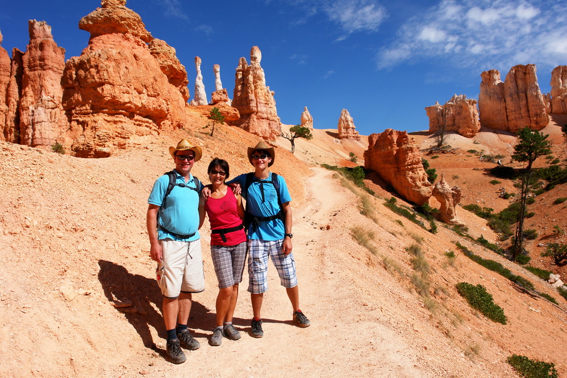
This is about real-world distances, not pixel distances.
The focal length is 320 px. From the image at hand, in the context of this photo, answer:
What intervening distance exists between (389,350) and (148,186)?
22.8 ft

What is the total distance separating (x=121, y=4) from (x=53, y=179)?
1251 centimetres

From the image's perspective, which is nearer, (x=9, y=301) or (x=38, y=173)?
(x=9, y=301)

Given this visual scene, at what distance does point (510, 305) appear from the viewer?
10.9 metres

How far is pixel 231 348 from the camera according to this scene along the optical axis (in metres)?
3.89

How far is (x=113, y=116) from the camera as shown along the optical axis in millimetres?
11961

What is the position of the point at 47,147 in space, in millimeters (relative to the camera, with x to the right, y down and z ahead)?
(-9040, -1588, 12203)

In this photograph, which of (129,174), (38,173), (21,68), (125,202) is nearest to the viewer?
(38,173)

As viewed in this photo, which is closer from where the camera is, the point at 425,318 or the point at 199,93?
the point at 425,318

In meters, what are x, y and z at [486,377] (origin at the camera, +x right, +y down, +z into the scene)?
(2.54, 2.36, 3.98)

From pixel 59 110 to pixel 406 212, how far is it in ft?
62.5

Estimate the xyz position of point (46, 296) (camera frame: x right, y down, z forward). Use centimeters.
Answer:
(-273, 124, 367)

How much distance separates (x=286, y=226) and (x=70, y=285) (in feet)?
9.10

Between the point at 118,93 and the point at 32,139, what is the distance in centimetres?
424

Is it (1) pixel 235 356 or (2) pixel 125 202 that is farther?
(2) pixel 125 202

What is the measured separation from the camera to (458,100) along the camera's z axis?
58.2 meters

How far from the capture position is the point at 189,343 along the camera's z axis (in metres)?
3.81

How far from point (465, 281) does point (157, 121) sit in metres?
13.7

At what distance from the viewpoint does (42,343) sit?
10.6ft

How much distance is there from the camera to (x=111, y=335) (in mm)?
3699

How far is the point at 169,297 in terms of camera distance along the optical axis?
3.60 metres

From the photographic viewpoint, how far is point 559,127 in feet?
169

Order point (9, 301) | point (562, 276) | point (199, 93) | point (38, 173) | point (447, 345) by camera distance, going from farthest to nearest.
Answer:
point (199, 93), point (562, 276), point (38, 173), point (447, 345), point (9, 301)
